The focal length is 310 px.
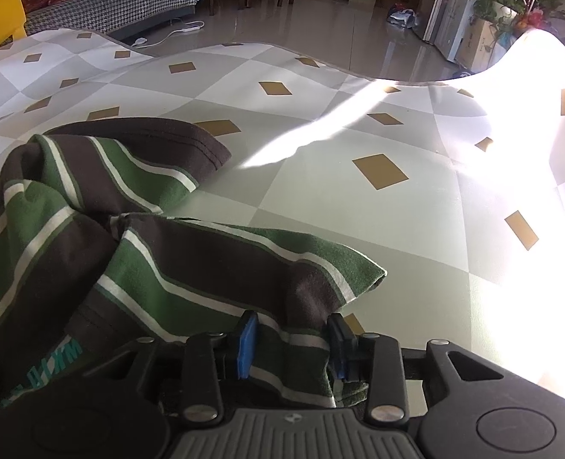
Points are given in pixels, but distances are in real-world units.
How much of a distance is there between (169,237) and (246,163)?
0.14m

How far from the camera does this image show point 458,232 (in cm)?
24.9

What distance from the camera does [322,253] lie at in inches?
5.98

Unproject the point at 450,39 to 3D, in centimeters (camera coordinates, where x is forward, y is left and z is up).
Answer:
(173.9, -118.1, 137.6)

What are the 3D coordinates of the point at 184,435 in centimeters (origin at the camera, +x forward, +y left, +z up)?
(4.8, 1.9, -3.8)

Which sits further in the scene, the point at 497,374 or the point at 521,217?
the point at 521,217

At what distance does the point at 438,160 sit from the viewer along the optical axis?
0.33m

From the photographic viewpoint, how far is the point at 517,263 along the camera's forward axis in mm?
235

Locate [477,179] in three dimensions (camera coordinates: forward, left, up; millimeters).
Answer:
(317, -226, 61)

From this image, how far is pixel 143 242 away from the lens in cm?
13.8

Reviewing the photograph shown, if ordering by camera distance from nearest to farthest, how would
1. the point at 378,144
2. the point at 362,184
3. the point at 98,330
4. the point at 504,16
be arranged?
the point at 98,330, the point at 362,184, the point at 378,144, the point at 504,16

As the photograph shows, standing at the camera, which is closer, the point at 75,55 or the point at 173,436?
the point at 173,436

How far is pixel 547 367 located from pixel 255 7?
9.528 feet

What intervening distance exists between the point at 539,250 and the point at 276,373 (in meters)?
0.30

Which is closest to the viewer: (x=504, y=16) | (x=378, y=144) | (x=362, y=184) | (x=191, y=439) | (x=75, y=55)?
(x=191, y=439)

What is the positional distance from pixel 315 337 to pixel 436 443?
88 mm

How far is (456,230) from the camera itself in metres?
0.25

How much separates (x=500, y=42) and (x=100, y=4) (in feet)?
6.73

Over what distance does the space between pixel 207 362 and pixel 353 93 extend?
545 mm

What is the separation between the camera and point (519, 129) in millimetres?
392

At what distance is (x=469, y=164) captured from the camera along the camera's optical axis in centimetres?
34.7

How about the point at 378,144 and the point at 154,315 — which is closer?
the point at 154,315

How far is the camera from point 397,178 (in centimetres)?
28.8
